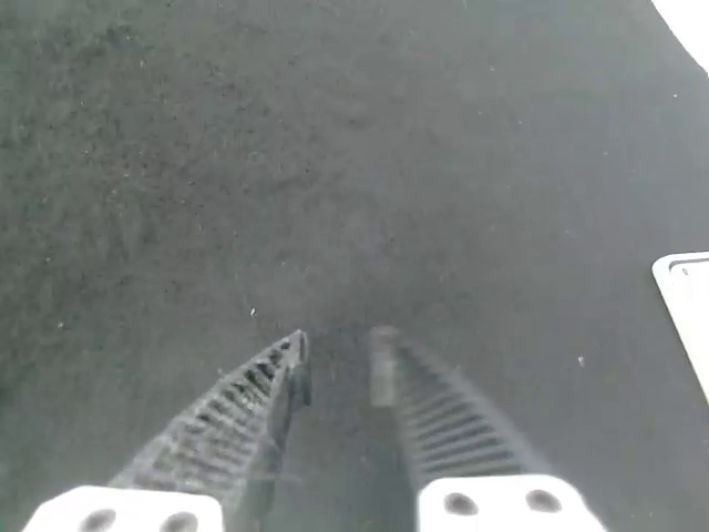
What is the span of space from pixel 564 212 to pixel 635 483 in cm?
11.9

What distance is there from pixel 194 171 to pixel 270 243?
0.042 m

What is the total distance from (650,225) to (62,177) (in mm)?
263

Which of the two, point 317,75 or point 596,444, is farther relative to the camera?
point 317,75

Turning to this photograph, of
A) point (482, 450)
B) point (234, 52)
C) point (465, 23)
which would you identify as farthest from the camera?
point (465, 23)

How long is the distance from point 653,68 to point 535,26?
0.250 ft

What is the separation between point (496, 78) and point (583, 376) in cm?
15.4

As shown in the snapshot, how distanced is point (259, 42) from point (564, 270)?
0.572 ft

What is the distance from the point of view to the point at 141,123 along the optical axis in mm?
199

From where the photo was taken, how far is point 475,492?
3.01 inches

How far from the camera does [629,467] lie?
201mm

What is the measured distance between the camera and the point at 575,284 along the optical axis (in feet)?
0.742

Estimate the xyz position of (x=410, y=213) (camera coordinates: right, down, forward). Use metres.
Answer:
(0.027, -0.021, 0.222)

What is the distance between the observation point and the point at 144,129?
0.199 metres

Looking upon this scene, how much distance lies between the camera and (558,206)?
0.787ft

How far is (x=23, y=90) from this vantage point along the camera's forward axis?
18.8cm

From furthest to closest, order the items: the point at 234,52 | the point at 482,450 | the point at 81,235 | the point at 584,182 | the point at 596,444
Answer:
1. the point at 584,182
2. the point at 234,52
3. the point at 596,444
4. the point at 81,235
5. the point at 482,450

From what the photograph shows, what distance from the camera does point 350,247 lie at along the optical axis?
0.686 ft

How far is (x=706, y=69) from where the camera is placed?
0.310 metres

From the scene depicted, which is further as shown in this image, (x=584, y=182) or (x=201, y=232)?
(x=584, y=182)

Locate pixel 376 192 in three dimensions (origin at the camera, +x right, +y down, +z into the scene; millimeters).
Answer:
(12, -30, 222)

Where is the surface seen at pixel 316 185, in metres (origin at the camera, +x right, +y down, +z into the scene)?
(-0.014, -0.032, 0.216)

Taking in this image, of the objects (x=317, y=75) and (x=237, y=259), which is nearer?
(x=237, y=259)
